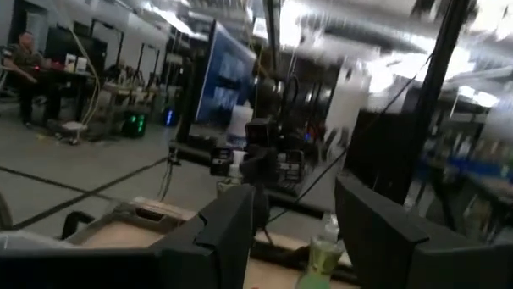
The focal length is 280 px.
* **axial distance tip to the bottle located at (326, 245) (mm):** 311
* **the bottle located at (326, 245) left or right of hand:** right
* **the bottle located at (326, 245) above/below tool axis (wrist cam) (mm):** down: 300
